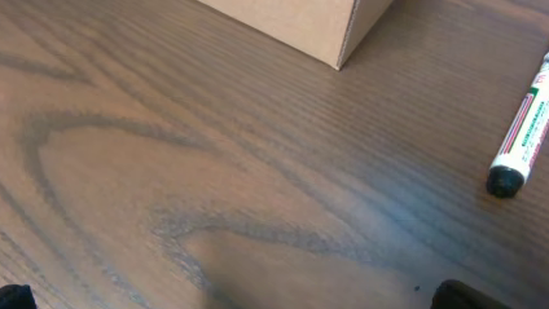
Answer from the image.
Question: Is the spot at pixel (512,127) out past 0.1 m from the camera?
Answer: yes

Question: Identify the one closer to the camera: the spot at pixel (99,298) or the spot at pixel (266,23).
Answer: the spot at pixel (99,298)

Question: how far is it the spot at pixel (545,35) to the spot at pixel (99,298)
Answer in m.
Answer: 0.293 m

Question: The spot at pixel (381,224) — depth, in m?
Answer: 0.203 m

